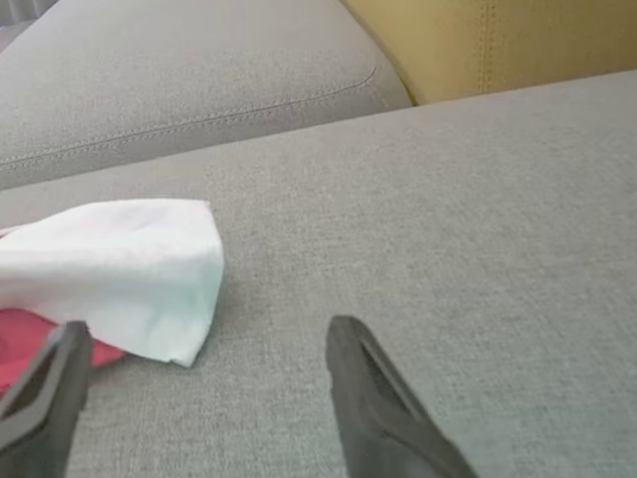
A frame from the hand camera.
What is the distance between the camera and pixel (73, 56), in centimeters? 66.6cm
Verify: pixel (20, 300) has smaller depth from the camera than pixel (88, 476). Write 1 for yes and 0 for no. 0
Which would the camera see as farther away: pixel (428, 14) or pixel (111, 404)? pixel (428, 14)
